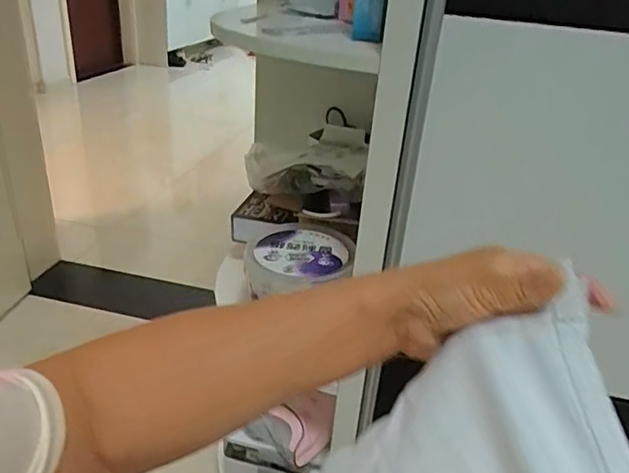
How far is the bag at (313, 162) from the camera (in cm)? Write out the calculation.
Edge pixels: (245, 155), (366, 165)
True size: about 22.5 cm
Size in pixels = sqrt((366 - 245)^2 + (165 - 155)^2) = 121 px
Focal length: about 540 px
Distance from the camera = focal length * true size / size in pixels = 540 * 22.5 / 121 = 100.4 cm
